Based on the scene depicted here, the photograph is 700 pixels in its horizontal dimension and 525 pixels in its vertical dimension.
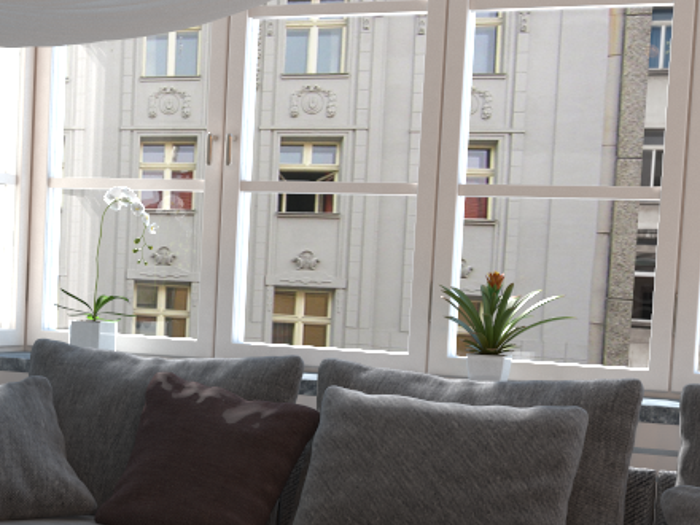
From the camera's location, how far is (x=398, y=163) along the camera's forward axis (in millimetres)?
62474

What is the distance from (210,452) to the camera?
3.46 metres

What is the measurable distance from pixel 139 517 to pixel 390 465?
2.11ft

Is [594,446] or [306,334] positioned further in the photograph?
[306,334]

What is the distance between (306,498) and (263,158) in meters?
61.6

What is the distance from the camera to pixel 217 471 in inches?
135

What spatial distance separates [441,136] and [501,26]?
57777mm

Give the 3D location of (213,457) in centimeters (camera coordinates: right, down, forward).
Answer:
(-34, 48, 345)

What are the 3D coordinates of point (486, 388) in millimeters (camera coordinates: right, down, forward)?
(337, 316, 3525)

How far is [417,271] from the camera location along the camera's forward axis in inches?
164

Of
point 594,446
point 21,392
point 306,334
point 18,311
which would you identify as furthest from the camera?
point 306,334

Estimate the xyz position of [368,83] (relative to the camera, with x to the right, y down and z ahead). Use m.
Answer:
(0.75, -7.81, 63.05)

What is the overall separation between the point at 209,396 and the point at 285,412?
0.22 meters

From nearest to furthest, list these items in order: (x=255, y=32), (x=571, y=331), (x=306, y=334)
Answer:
(x=255, y=32), (x=571, y=331), (x=306, y=334)

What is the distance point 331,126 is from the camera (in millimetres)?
63586

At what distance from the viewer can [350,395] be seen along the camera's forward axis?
3.48 meters

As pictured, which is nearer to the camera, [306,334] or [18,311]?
[18,311]

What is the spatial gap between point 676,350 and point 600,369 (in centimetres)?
21

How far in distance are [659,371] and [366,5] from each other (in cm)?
137

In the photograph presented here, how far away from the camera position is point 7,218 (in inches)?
887

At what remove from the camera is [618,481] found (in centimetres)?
333

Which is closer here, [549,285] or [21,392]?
[21,392]

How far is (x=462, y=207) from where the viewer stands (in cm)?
3839
